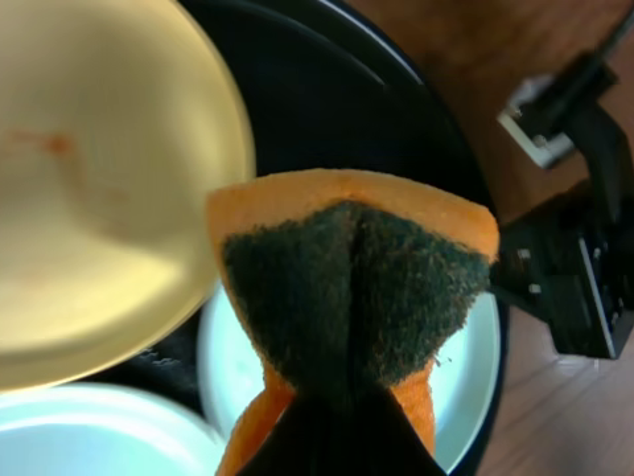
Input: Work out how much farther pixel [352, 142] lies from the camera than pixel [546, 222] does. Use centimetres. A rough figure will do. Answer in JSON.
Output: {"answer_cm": 7}
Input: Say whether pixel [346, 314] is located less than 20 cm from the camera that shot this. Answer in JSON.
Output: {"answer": true}
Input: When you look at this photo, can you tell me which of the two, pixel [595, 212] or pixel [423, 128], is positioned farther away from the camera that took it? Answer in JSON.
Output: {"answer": "pixel [423, 128]"}
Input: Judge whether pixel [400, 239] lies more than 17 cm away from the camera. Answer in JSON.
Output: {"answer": false}
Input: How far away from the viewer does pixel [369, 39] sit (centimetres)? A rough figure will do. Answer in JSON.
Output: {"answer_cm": 26}
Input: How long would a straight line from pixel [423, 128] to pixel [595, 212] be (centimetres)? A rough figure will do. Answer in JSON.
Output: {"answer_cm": 13}
